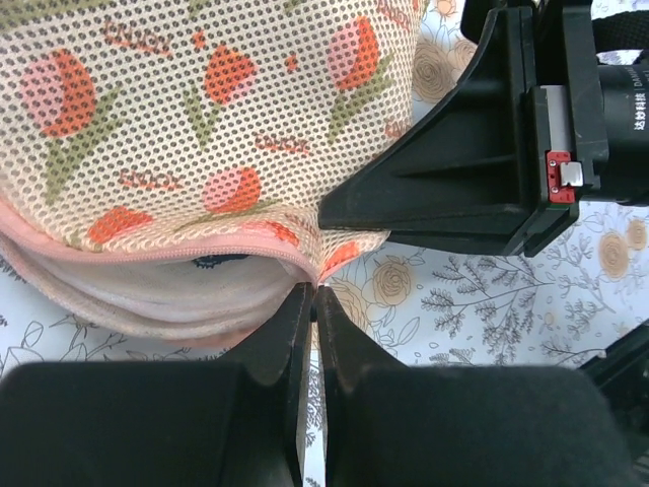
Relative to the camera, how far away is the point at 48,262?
15.5cm

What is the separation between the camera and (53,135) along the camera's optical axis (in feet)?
0.494

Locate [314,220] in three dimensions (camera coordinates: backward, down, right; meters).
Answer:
(-0.176, -0.012, -0.001)

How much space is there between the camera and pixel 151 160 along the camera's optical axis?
0.541 ft

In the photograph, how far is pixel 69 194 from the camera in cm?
15.5

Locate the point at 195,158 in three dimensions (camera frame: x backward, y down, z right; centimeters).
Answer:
(-16.8, -3.7, -5.1)

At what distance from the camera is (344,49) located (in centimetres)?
17.1

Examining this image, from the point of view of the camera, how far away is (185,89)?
0.530ft

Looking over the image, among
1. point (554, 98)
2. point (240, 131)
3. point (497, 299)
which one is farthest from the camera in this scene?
point (497, 299)

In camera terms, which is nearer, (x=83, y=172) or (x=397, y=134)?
(x=83, y=172)

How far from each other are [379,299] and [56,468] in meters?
0.208

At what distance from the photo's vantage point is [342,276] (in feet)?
0.723

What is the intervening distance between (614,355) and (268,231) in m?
0.319

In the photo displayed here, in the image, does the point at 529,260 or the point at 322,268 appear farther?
the point at 529,260

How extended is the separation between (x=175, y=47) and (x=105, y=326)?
0.118 m

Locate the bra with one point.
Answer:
(215, 260)

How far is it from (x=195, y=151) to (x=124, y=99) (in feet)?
0.107

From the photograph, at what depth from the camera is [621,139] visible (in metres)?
0.147
